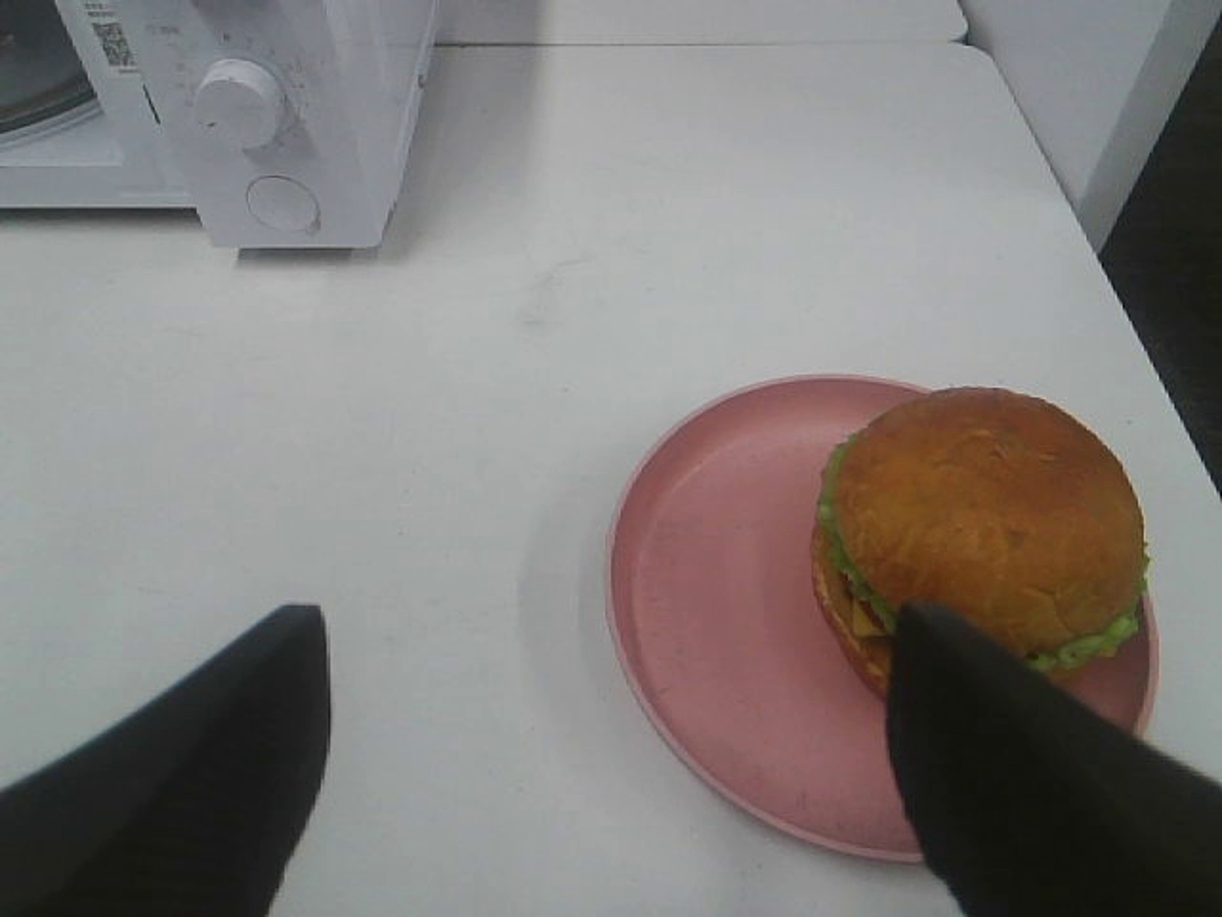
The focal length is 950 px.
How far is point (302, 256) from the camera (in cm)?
53.6
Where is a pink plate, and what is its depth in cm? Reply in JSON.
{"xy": [739, 677], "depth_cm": 36.3}
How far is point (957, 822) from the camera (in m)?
0.10
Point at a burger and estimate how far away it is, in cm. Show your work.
Location: (974, 501)
Opposite edges: (813, 549), (1142, 521)
Apparent span = sqrt((1142 - 813)^2 + (549 - 521)^2) = 330 px
True span ≈ 10.8 cm
Depth = focal length * true span / apparent span = 950 * 10.8 / 330 = 31.1 cm
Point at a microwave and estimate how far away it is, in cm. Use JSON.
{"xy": [252, 113], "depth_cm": 43.6}
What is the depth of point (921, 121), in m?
0.61
